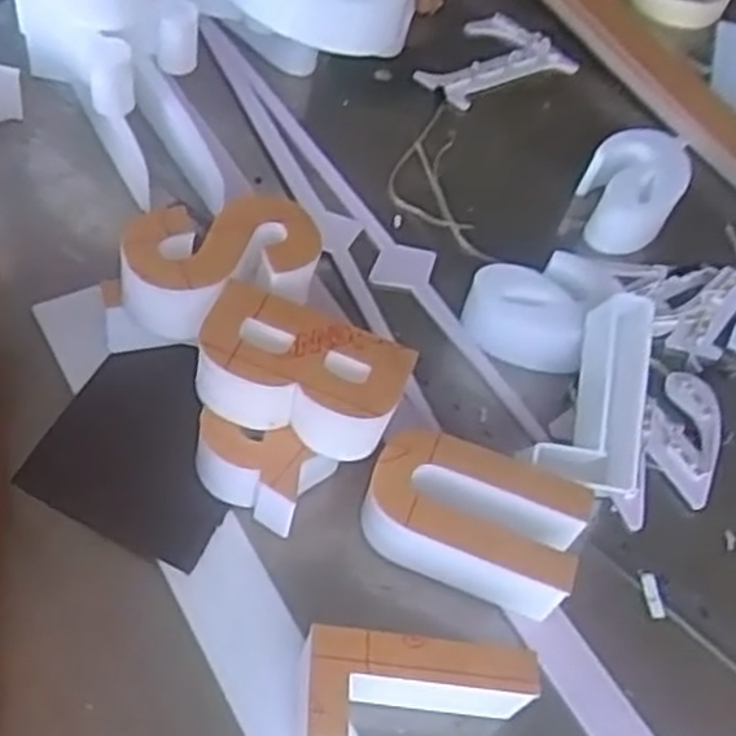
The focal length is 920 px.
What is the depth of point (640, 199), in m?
0.633
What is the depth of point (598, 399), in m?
0.499
